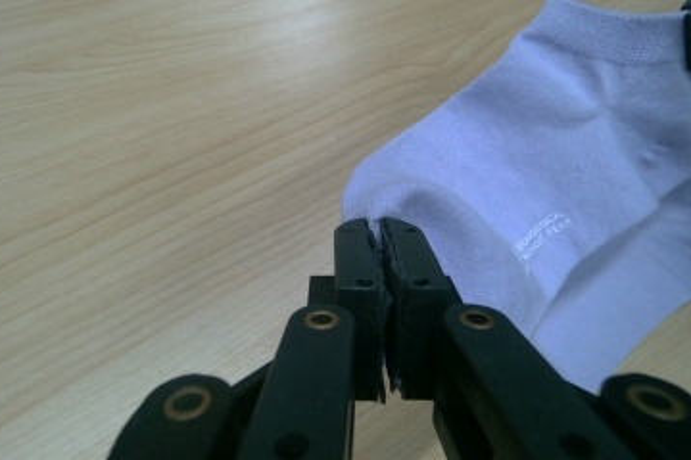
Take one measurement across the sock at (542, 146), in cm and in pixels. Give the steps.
Physical span: about 7.9 cm
Endpoints: (478, 80), (623, 230)
Span in the image = sqrt((623 - 478)^2 + (230 - 80)^2) = 209 px
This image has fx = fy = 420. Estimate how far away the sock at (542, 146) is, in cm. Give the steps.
Depth = focal length * physical span / span in the image = 420 * 7.9 / 209 = 15.9 cm
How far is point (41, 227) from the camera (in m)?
0.190
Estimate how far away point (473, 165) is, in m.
0.145
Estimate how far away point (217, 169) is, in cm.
21.5
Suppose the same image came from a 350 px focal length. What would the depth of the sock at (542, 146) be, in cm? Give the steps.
Depth = focal length * physical span / span in the image = 350 * 7.9 / 209 = 13.2 cm
